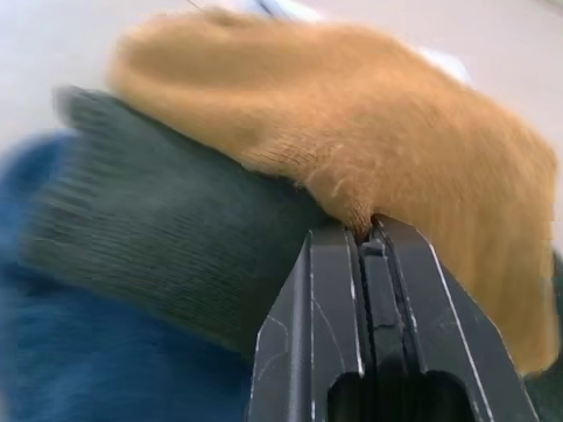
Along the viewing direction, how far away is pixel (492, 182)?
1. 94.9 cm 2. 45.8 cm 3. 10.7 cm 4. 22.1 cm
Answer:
3
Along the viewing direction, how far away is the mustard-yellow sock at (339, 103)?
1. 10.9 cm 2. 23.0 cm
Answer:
1
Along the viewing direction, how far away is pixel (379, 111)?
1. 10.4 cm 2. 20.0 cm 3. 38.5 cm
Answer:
1
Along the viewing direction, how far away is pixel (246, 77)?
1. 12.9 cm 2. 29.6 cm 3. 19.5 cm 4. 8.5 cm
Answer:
1
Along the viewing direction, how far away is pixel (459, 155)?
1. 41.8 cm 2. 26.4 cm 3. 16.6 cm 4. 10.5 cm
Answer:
4
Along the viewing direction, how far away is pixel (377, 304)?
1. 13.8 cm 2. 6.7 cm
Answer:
2
